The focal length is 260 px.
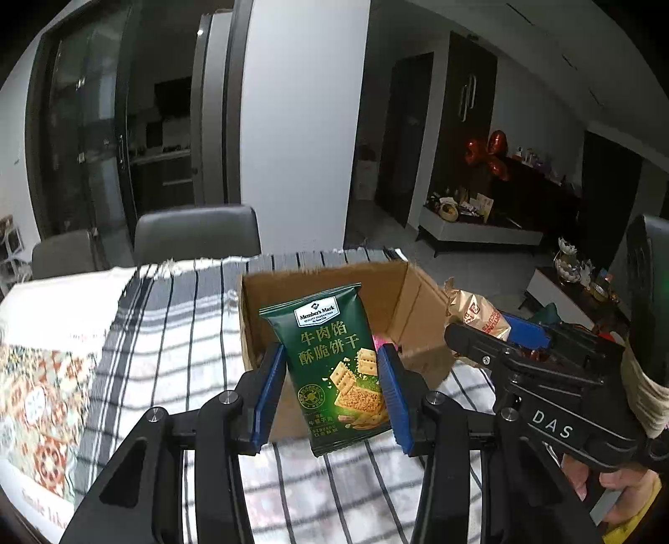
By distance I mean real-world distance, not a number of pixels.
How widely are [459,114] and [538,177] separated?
4.984 ft

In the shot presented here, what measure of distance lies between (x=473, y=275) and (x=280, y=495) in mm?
2362

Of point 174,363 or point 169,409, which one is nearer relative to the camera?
point 169,409

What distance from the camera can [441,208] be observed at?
2.115 meters

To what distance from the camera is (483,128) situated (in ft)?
6.357

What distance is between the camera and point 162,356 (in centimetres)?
34.6

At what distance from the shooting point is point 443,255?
2.383m

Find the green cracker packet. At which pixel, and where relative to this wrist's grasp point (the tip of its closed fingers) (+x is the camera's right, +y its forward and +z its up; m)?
(335, 368), offset (0.002, -0.012, -0.006)

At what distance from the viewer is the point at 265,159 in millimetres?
1159

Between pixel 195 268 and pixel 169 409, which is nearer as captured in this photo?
pixel 169 409

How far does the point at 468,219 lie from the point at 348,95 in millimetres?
1709

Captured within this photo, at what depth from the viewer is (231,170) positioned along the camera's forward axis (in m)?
1.147

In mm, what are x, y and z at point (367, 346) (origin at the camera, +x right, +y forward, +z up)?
(18, 122, -30)

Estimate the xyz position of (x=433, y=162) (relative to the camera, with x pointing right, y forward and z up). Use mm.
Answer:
(1003, 2166, 1191)

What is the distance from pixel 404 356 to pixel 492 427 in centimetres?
15.0

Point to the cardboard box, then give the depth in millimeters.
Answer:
(414,301), 351 millimeters

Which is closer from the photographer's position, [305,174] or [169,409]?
[169,409]

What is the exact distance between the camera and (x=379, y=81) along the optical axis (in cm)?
258.4

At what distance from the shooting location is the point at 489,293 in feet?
6.214
